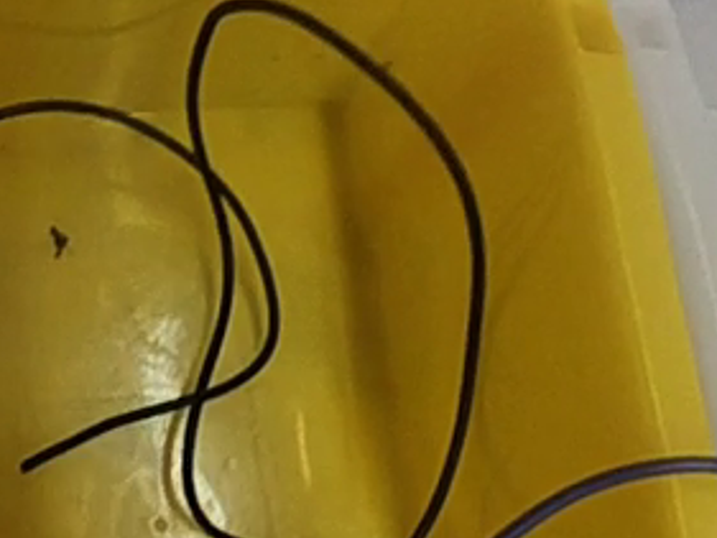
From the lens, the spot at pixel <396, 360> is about 6.6 inches away.
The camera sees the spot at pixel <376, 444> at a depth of 6.4 inches.
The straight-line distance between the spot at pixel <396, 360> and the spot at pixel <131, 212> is 2.3 inches.
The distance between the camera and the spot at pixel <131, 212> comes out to 6.3 inches.
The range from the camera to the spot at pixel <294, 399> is 6.3 inches.
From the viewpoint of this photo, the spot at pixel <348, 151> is 6.9 inches away.
